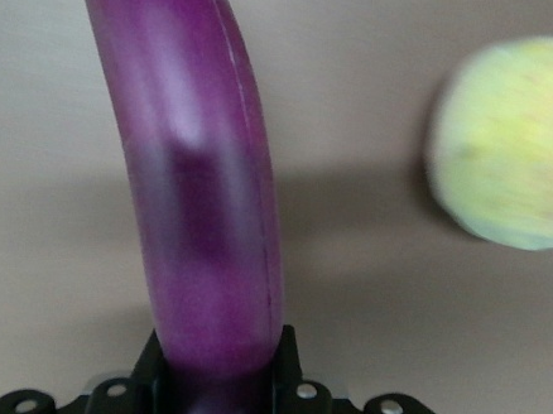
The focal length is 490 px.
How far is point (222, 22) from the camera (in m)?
0.11
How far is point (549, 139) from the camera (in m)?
0.15
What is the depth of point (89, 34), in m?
0.20
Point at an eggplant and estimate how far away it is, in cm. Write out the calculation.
Pixel: (178, 72)
Edge pixels: (128, 179), (268, 154)
Size in the image = √((268 − 128)² + (179 − 154)²) = 142 px
True size ≈ 3.4 cm
Distance = focal length × true size ÷ size in the image = 490 × 3.4 ÷ 142 = 11.7 cm
